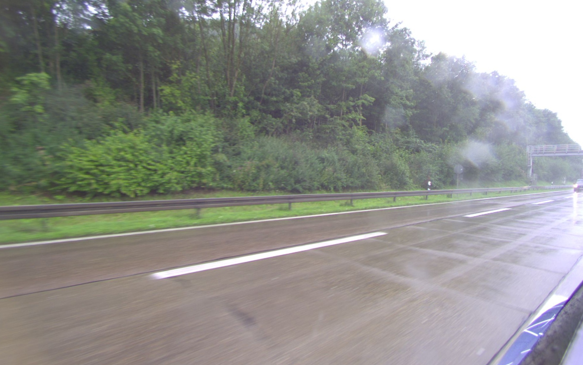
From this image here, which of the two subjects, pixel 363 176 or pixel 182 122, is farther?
pixel 363 176

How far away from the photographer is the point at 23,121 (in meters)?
12.3

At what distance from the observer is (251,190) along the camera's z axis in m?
17.4

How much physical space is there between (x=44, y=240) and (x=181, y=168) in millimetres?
7449

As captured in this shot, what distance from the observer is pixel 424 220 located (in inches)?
425

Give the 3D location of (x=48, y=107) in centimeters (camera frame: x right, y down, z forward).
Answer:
(-1033, -305, 1287)

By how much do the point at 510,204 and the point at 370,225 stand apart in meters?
13.3

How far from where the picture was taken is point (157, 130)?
15428 mm

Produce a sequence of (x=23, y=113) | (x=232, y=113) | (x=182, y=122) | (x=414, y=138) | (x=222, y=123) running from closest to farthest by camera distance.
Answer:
(x=23, y=113) → (x=182, y=122) → (x=222, y=123) → (x=232, y=113) → (x=414, y=138)

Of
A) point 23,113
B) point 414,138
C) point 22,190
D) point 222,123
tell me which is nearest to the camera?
point 22,190

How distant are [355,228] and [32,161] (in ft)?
38.7

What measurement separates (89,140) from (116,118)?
2.87 metres

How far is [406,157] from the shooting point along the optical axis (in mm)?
27772

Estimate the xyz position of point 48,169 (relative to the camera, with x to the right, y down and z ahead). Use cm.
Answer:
(-903, -46, 1127)

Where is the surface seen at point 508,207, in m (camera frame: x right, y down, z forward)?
(11.31, 1.26, 16.20)

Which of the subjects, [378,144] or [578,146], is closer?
[378,144]

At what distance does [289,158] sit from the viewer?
1931 centimetres

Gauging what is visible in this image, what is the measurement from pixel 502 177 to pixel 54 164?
2082 inches

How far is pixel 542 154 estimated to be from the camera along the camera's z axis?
65.1m

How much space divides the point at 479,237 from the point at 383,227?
8.05 feet

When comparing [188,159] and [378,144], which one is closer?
[188,159]

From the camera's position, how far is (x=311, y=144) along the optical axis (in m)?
25.4

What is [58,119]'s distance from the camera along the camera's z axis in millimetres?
13725
